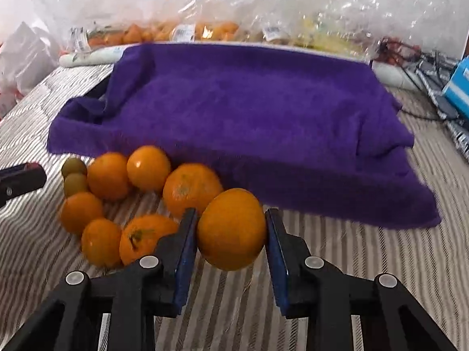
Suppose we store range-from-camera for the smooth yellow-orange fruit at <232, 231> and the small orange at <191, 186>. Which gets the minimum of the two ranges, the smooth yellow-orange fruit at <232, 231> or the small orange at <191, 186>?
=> the smooth yellow-orange fruit
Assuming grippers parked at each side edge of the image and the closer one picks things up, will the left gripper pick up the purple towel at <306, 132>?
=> no
